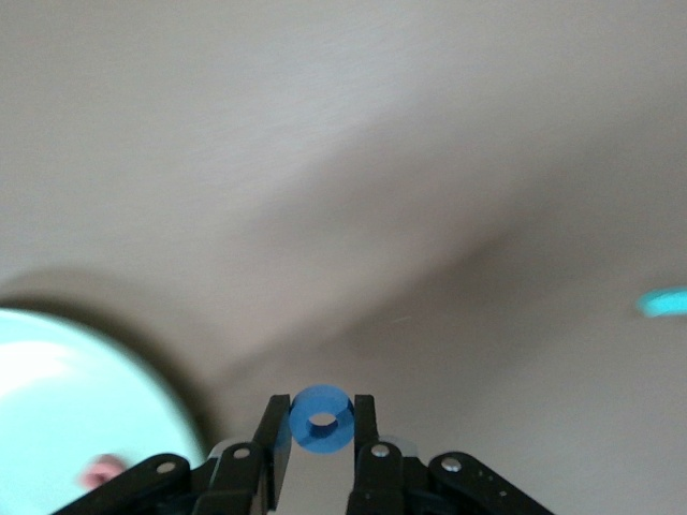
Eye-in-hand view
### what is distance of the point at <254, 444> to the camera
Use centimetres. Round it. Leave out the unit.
12

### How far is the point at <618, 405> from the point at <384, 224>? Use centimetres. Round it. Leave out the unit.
16

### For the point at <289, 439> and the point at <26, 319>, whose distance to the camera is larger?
point at <26, 319>

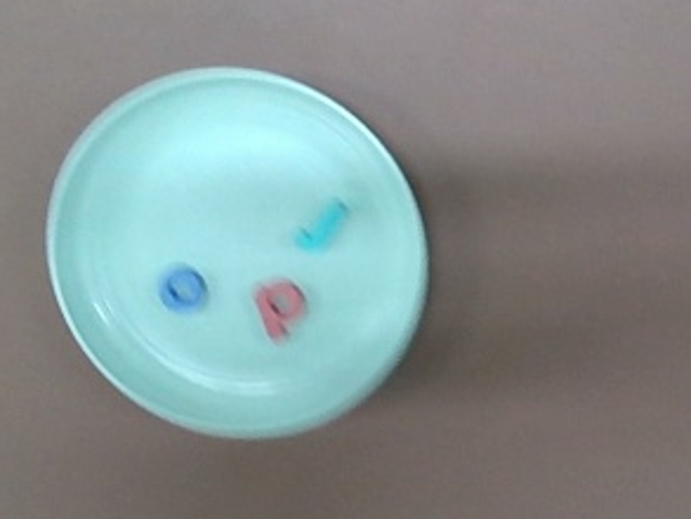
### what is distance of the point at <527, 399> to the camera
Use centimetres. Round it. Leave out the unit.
52

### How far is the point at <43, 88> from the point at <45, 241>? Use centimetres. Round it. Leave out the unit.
8

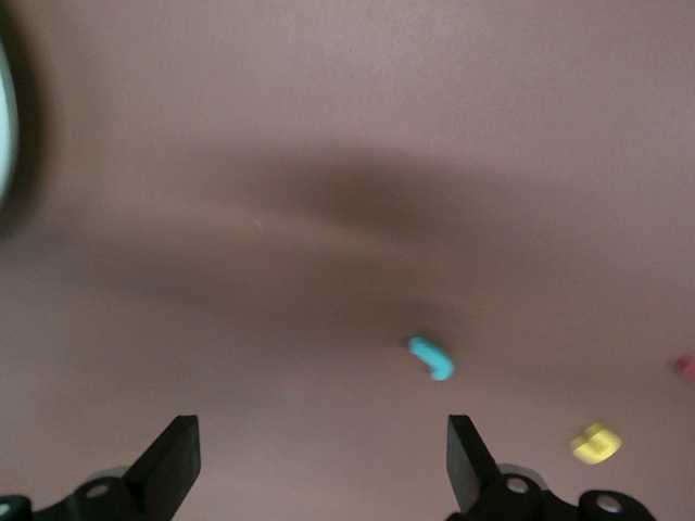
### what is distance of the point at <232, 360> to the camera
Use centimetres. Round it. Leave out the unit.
27

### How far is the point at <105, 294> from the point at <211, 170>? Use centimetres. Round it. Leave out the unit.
11

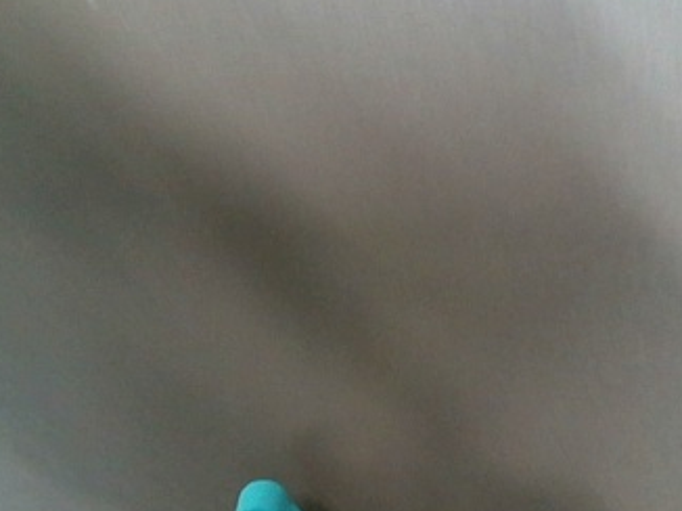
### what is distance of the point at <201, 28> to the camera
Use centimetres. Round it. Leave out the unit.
13

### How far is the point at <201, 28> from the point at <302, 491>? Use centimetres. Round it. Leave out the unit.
9

